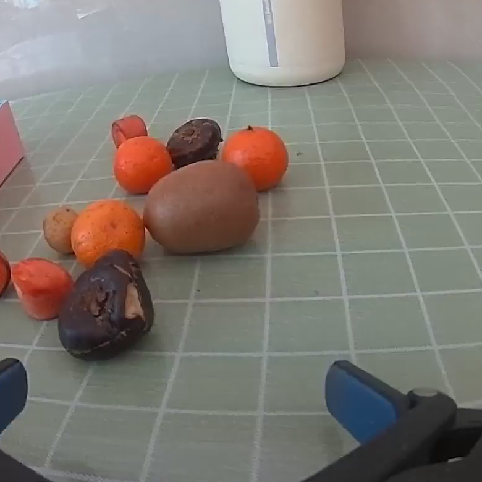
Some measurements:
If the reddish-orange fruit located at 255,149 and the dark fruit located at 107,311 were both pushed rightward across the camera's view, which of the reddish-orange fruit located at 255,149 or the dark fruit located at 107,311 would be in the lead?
the reddish-orange fruit

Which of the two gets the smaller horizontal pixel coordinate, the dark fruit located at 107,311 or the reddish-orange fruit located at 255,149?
the dark fruit

